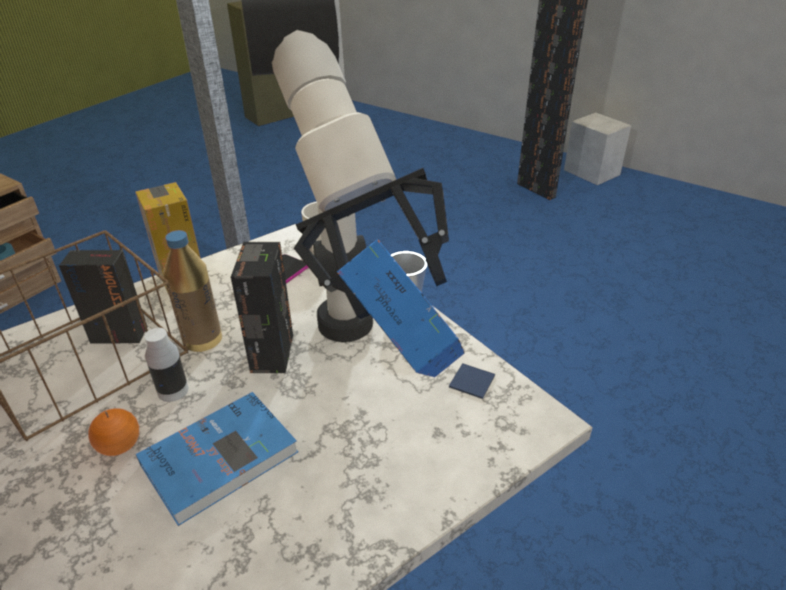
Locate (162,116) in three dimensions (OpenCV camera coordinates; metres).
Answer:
(-1.441, -1.115, 3.927)

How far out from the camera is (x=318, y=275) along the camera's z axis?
0.519 m

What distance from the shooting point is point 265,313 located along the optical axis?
35.96 inches

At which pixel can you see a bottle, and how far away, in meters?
(191, 294), 0.961 meters

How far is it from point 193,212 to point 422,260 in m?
2.136

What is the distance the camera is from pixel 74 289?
978 mm

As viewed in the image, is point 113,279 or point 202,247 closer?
point 113,279

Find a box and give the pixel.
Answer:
[401, 310]

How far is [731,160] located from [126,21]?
3698mm

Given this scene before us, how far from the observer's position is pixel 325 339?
105.0cm

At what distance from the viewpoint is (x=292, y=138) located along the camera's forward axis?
3630 mm

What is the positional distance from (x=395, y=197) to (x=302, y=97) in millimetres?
117

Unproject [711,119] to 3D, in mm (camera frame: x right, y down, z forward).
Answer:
(1489, -819, 2934)

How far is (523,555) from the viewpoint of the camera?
156.6cm

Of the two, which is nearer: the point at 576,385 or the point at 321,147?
the point at 321,147

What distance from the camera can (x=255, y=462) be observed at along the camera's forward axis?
0.821 m

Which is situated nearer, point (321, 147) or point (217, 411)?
point (321, 147)

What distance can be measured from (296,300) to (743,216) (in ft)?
8.245

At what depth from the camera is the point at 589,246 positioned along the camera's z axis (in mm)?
2684
